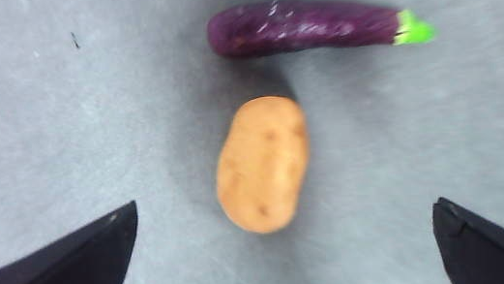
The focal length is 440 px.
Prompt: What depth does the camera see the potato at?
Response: 11.1 inches

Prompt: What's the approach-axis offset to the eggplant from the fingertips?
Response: 8.2 inches

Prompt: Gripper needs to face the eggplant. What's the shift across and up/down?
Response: Right by 0.6 inches and up by 1.1 inches

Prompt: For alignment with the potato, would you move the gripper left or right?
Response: Left

